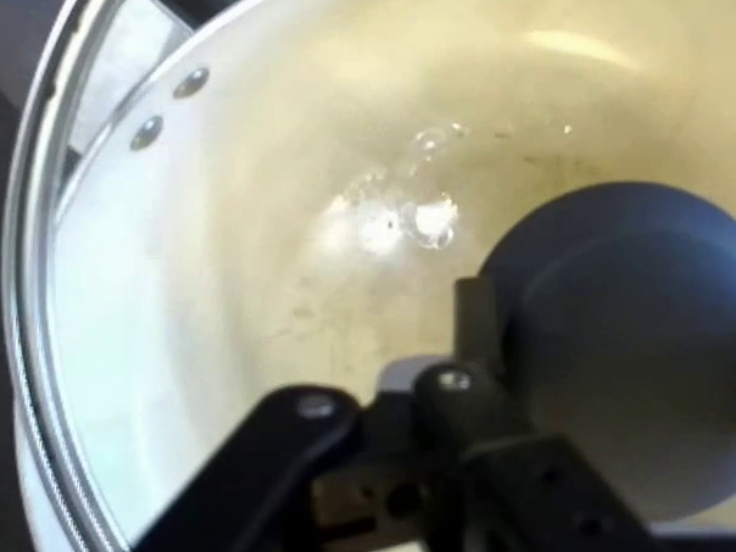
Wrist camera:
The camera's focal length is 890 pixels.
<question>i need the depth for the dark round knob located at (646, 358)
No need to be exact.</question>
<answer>about 15 cm</answer>
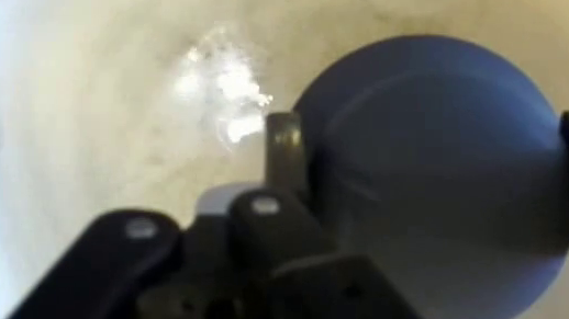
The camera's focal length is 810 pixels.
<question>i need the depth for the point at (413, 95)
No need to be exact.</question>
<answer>about 15 cm</answer>
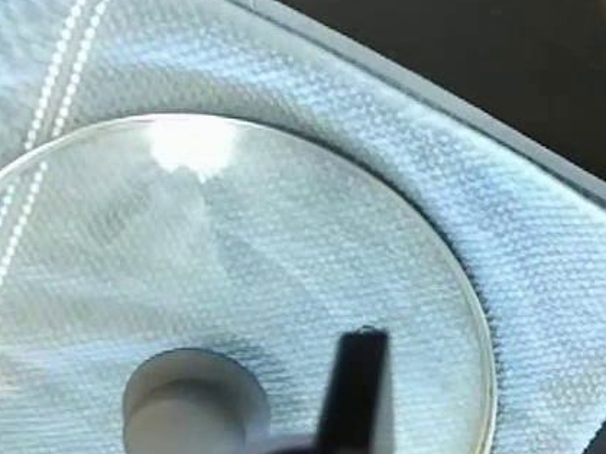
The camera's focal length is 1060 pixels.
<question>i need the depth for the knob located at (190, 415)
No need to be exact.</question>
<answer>about 48 cm</answer>
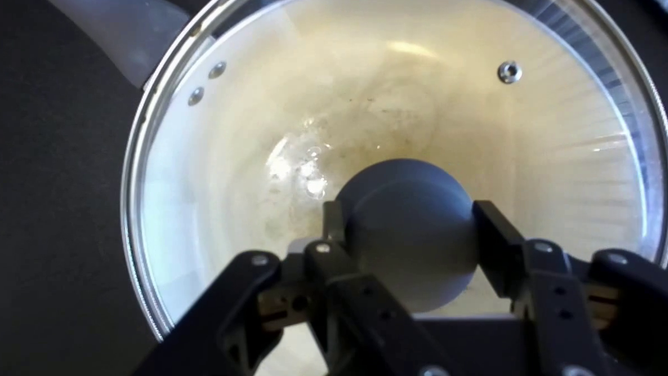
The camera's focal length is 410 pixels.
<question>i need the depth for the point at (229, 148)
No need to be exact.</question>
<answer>about 25 cm</answer>
